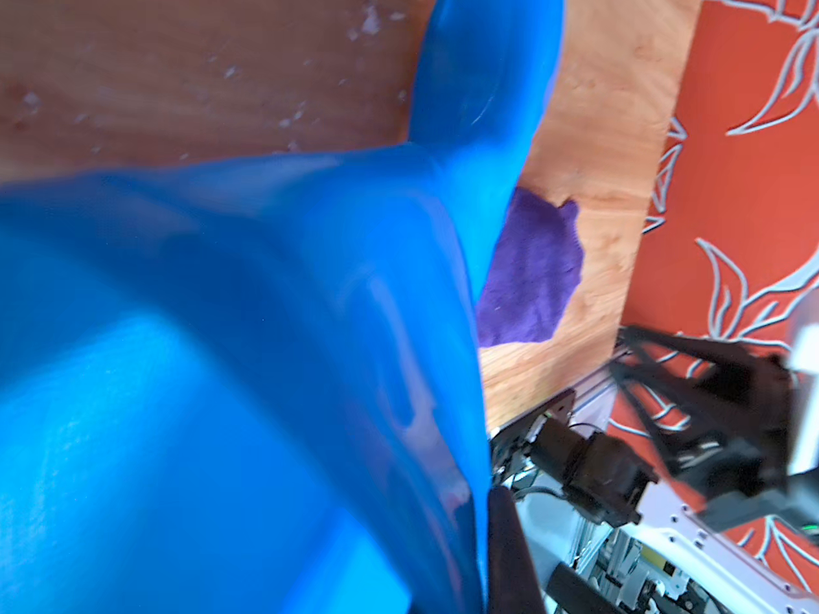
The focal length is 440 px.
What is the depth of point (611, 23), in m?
0.314
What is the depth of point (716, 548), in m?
0.405
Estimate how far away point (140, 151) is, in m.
0.144
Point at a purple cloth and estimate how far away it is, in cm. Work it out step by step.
Position in the image: (536, 265)
Edge pixels: (513, 342), (556, 207)
Span in pixels = sqrt((556 - 513)^2 + (342 - 207)^2) = 142 px
Actual span: about 10.0 cm
Distance = focal length * actual span / span in pixels = 440 * 10.0 / 142 = 31.0 cm
